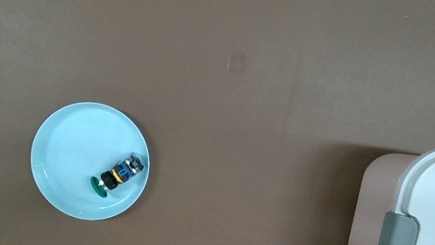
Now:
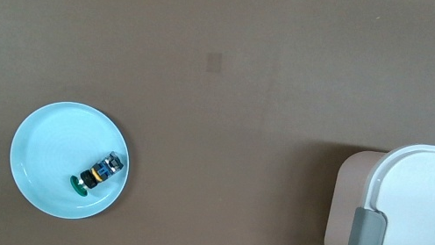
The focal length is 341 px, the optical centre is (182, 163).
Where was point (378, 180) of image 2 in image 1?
[410, 184]
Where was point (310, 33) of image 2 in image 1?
[336, 33]
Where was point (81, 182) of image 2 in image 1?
[101, 183]
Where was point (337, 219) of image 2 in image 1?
[362, 224]
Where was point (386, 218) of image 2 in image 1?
[418, 223]
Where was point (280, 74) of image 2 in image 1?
[304, 74]
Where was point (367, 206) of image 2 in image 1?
[397, 211]
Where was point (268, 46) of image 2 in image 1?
[292, 45]
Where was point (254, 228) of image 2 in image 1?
[276, 231]
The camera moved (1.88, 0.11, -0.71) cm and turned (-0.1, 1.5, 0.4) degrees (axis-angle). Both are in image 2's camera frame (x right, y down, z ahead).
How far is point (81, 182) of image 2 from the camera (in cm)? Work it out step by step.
Match in image 1: (101, 183)
Lens distortion: small
With the camera's turn undone = (101, 183) rotated by (0.1, -1.5, -0.4) degrees = (92, 183)
Parallax in x = 92 - 81 = 11 px
Pixels from centre = 92 - 182 = -90 px
Depth = (focal length * move right - pixels from centre * move ahead) / parallax = (341 * 1.88 - (-90) * (-0.71)) / 11 = (641.08 - 63.9) / 11 = 577.18 / 11 = 52.5 cm
